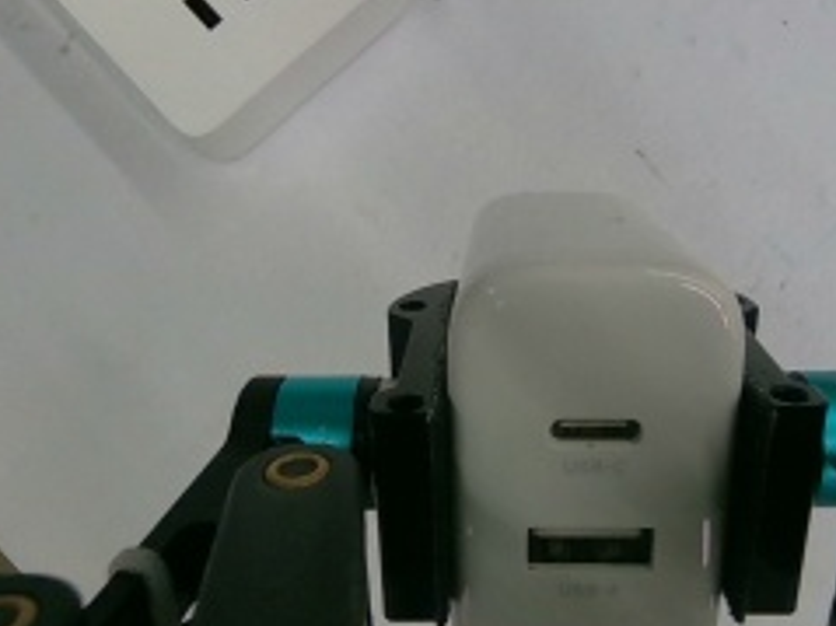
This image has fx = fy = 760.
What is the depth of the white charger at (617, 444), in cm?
8.1
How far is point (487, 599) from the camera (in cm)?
8.7
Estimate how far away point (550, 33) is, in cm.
25.4
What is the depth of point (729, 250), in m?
0.256
